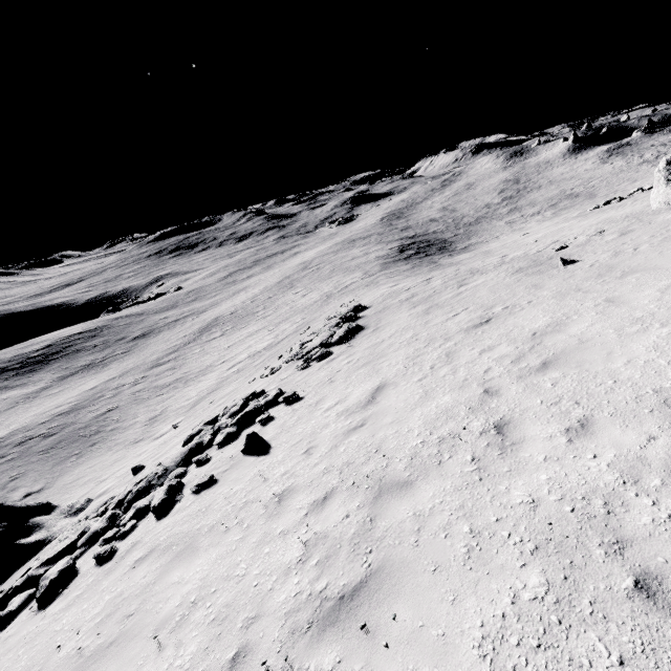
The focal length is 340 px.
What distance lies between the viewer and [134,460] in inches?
704

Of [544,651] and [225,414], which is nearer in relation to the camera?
[544,651]

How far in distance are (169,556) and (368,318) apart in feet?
47.5

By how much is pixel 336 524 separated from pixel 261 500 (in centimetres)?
230

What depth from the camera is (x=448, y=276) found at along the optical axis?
73.2 feet

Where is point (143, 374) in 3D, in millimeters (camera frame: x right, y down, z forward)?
(-19031, 3889, 33188)

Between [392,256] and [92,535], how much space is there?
40.3 metres

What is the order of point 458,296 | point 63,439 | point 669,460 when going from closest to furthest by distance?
point 669,460
point 458,296
point 63,439

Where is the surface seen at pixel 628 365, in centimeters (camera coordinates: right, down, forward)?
(507, 52, 580)

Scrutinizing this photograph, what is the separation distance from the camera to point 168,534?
24.1 ft

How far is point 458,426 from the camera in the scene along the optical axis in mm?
6129

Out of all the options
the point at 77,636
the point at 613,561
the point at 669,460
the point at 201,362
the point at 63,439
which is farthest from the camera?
the point at 201,362

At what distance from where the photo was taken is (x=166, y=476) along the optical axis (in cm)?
1098

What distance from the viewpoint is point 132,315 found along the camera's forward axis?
7162 centimetres

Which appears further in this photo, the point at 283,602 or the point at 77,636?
the point at 77,636

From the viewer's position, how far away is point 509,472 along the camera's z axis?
4.63 metres

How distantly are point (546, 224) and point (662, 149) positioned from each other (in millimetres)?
46519

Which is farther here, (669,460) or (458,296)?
(458,296)

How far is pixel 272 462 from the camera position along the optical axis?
26.9ft

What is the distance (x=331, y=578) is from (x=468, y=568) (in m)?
1.72

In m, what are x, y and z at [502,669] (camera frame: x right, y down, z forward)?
(1.36, 2.72, 2.73)

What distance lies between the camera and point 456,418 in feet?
20.9

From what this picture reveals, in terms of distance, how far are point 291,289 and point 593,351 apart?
40.0 metres
